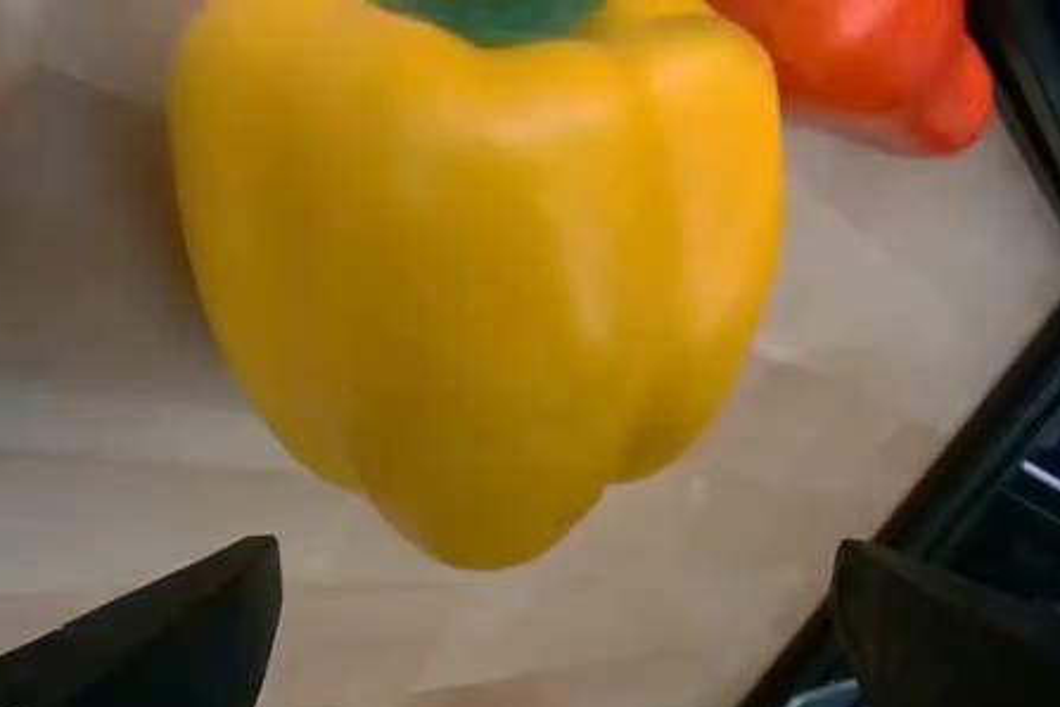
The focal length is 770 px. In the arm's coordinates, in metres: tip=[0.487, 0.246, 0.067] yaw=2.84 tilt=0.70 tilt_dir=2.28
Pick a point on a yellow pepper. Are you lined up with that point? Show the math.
Yellow pepper: at (480, 262)
Going straight down, the gripper lands at: (319, 356)
Error right in the picture ≈ -0.007 m (measured in the arm's xy plane; from this camera angle, the point appears right of the landing spot)
Error up in the picture ≈ 0.048 m
Picture right, in the arm's axes = (cos(yaw), sin(yaw)) = (cos(2.84), sin(2.84)) = (-0.955, 0.297)
Picture up, in the arm's axes = (-sin(yaw), cos(yaw)) = (-0.297, -0.955)
Move = error right × picture right + error up × picture up = -0.007 × (-0.955, 0.297) + 0.048 × (-0.297, -0.955) = (-0.008, -0.048) m
New position = tip + move = (0.487, 0.246) + (-0.008, -0.048) = (0.479, 0.198) m
Length of the move = √((-0.008)² + (-0.048)²) = 0.049 m
Lined up (within 0.02 m)? 0.049 ≥ 0.02, so no
